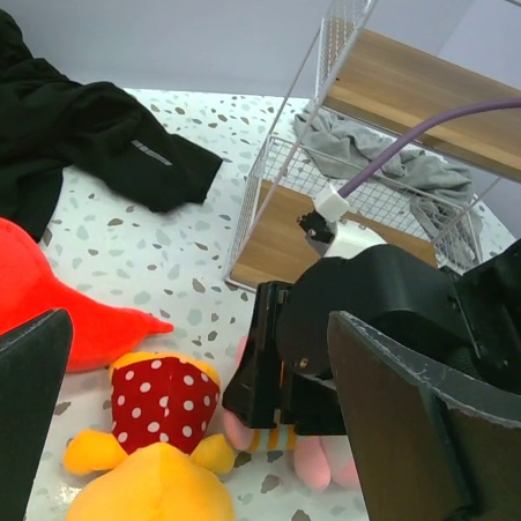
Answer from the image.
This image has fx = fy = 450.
Q1. The pink stuffed toy at [322, 458], left of the hand or right of it?
A1. Should be right.

Q2. Please tell me the depth of the pink stuffed toy at [322, 458] as seen from the camera. Measure in inches.
A2. Close to 15.2 inches.

